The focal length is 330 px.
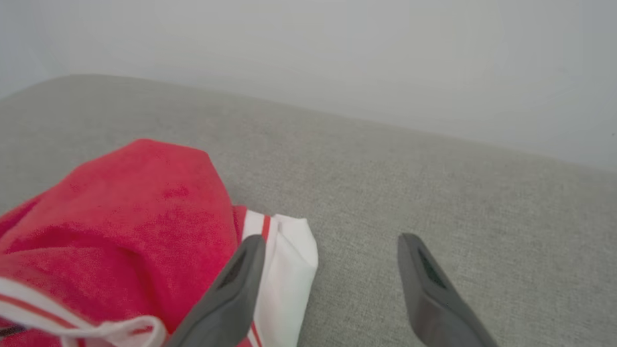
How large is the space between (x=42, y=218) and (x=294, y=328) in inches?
4.97

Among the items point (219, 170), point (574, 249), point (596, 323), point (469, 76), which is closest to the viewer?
point (596, 323)

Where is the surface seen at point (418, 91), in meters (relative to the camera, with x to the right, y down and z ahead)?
(0.152, -0.113, 0.449)

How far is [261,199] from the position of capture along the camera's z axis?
25.2 centimetres

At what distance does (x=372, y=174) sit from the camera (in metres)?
0.268

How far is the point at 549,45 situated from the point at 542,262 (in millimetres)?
283

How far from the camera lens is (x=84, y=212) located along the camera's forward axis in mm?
152

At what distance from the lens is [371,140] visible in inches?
12.06

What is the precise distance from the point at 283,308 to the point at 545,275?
157mm

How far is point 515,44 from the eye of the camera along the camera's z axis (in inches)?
14.40

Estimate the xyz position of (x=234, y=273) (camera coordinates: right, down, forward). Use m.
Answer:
(-0.020, 0.027, 0.089)

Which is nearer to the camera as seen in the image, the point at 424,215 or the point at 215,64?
the point at 424,215

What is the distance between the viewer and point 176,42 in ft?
1.844

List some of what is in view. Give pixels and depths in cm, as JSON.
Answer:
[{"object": "garment", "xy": [119, 239], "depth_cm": 14.4}]

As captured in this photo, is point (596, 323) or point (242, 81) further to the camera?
point (242, 81)

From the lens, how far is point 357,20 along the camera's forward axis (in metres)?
0.421

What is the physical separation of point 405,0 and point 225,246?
36.1 centimetres

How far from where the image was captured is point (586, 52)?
13.44 inches
